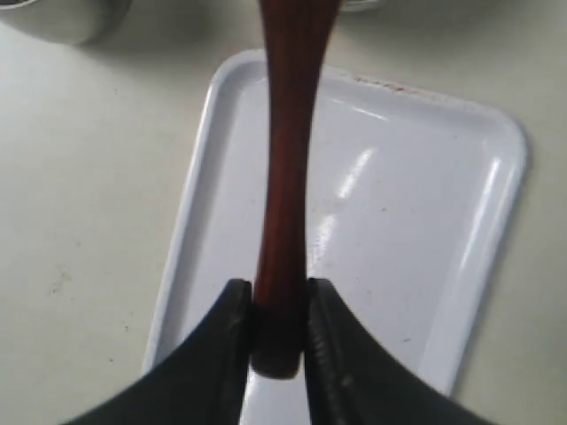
[request] What's the distance to point (431, 412) from the camera position? A rough figure will do.
[reply] 6 centimetres
[request] Give the depth of point (160, 265) relative to the camera. A rough figure will do.
[reply] 28 centimetres
[request] Compute the depth of point (514, 29) in camera coordinates. A rough figure will do.
[reply] 26 centimetres
[request] Please determine how far apart point (431, 412) and point (160, 265) are. A rough figure will do.
[reply] 24 centimetres
